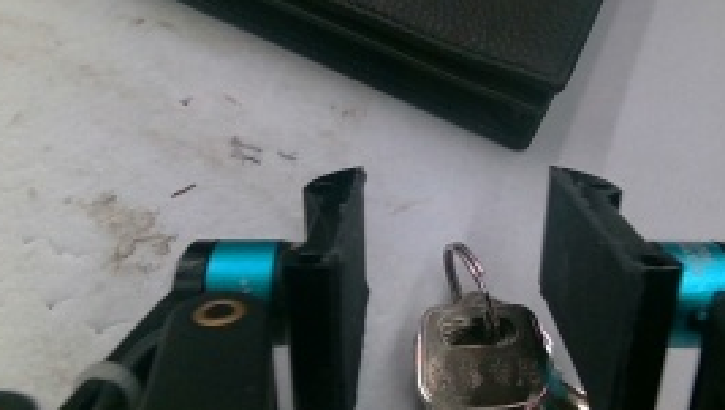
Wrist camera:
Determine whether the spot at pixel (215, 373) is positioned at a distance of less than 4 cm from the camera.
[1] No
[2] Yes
[1] No
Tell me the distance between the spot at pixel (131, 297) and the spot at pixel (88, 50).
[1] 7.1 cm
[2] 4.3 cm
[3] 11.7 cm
[1] 7.1 cm
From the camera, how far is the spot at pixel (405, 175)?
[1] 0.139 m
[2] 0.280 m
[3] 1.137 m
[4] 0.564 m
[1] 0.139 m
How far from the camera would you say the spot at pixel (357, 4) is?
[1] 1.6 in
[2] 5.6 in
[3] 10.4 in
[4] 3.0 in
[2] 5.6 in
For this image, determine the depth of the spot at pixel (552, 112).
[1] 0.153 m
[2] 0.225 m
[1] 0.153 m
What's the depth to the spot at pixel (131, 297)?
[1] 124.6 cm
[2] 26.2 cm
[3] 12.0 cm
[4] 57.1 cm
[3] 12.0 cm
